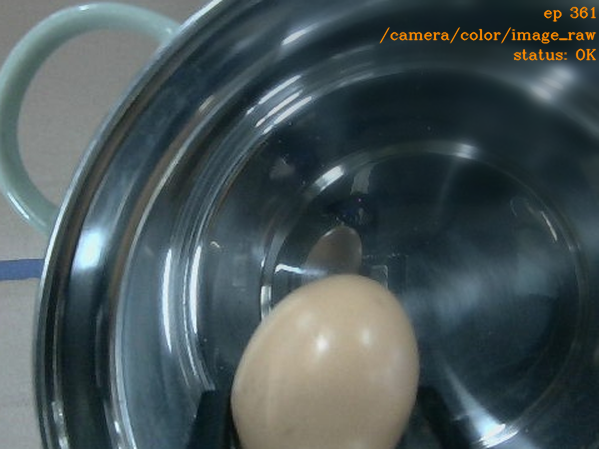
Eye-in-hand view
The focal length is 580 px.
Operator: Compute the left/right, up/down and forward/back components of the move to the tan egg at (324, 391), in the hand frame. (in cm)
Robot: 0.1 centimeters right, 1.5 centimeters up and 1.4 centimeters back.
